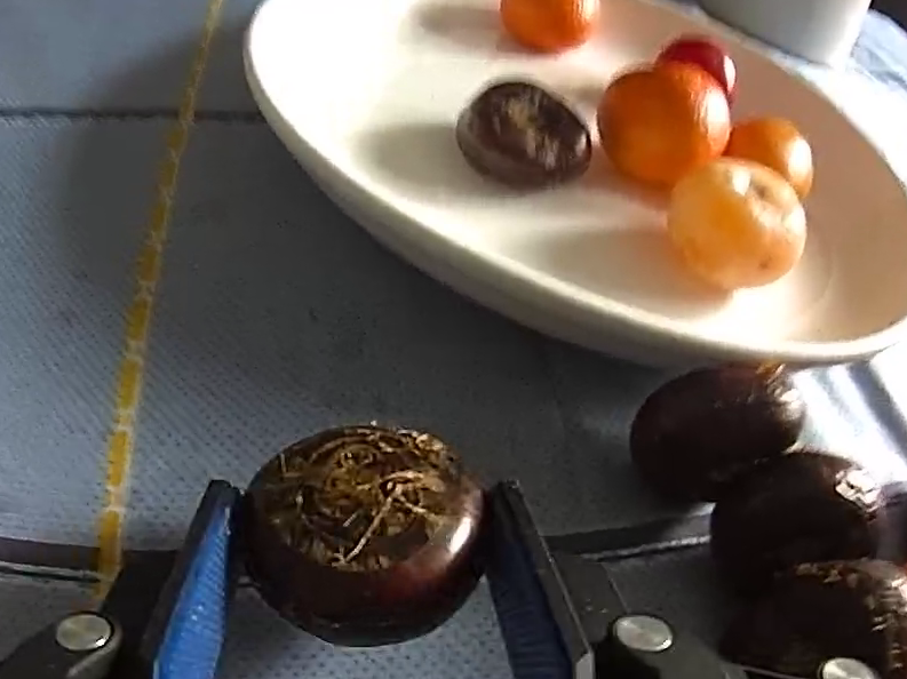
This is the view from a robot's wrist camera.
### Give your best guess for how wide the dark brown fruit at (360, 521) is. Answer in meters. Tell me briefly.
About 0.036 m across.

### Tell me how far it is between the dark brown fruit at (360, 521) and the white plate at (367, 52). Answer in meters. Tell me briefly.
Looks like 0.213 m.

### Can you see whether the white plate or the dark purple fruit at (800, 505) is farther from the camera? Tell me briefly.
I'd go with the white plate.

